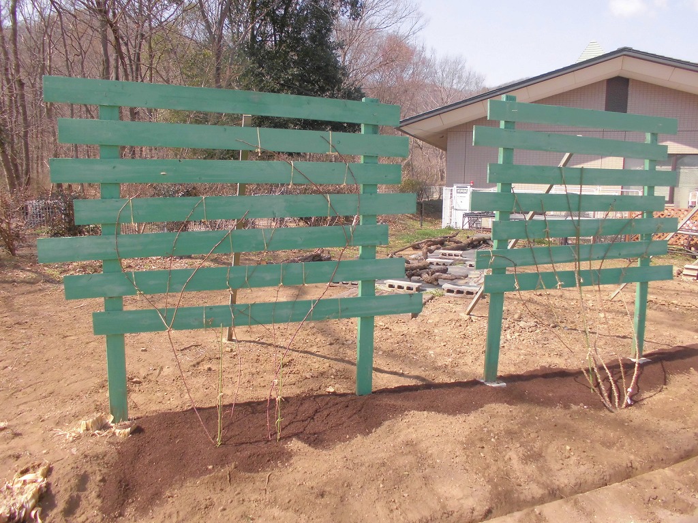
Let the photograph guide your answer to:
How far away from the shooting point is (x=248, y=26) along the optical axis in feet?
59.9

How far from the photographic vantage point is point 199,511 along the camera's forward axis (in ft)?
7.63

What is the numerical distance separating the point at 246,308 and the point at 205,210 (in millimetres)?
673

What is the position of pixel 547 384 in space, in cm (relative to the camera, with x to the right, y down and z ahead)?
(154, 95, 384)

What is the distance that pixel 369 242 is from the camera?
11.2 feet

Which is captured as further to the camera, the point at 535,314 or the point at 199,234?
the point at 535,314

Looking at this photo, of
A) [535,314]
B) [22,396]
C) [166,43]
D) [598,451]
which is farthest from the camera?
[166,43]

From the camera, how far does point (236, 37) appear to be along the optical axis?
1827 cm

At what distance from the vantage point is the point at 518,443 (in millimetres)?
2979

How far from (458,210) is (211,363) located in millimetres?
14667

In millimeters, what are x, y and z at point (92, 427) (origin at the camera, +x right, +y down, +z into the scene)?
(-1495, 967, 2887)

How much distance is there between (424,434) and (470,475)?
0.41 metres

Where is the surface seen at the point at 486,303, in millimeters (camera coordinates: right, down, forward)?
(1772, 541, 6395)

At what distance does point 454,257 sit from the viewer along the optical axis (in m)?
9.68

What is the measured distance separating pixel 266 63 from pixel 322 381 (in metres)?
16.2

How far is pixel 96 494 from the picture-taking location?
239 centimetres

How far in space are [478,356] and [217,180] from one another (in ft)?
9.31

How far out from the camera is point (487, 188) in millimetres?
17000

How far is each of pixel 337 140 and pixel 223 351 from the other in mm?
2302

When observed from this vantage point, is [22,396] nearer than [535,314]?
Yes

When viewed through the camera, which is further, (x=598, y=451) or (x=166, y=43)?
(x=166, y=43)

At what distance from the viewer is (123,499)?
2.38 metres

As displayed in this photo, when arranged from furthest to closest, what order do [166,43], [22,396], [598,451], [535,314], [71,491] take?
[166,43]
[535,314]
[22,396]
[598,451]
[71,491]
